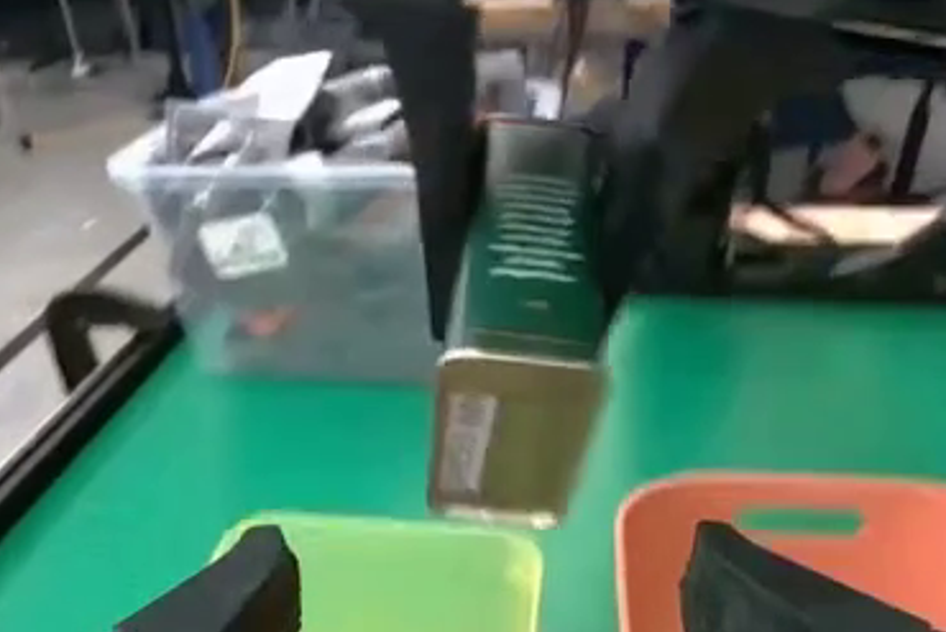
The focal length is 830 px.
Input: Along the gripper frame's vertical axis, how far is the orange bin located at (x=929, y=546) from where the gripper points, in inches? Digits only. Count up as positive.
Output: -4
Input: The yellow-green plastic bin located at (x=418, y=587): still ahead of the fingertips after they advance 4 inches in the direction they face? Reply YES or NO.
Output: YES
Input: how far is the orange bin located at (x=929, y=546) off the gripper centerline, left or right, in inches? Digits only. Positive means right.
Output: 7
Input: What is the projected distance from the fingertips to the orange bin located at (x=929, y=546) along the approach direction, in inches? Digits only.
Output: 7
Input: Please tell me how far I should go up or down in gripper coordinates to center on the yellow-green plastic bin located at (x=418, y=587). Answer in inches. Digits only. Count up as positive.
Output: -5
